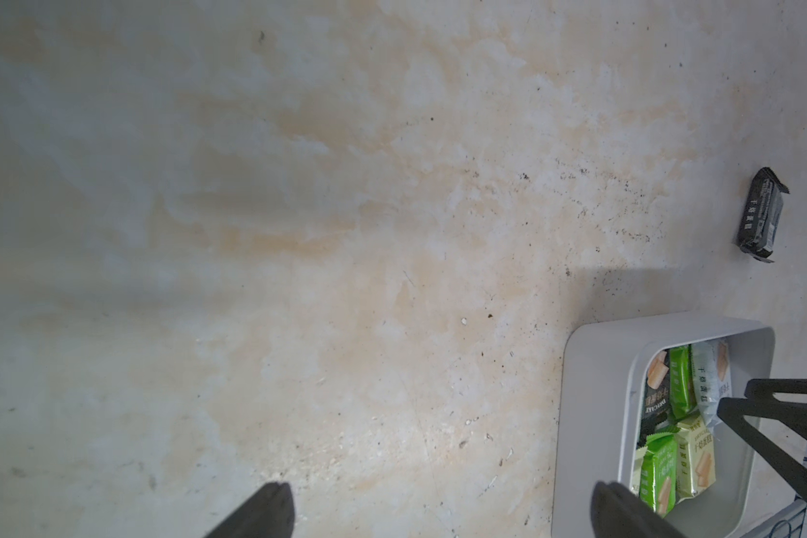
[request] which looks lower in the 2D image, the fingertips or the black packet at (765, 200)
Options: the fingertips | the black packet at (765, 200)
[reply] the fingertips
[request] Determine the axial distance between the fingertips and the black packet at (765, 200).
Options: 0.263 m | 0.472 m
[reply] 0.263 m
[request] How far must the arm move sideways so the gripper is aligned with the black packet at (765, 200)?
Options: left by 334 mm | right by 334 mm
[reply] right by 334 mm
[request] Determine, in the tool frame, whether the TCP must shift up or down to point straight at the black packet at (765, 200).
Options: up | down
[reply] up
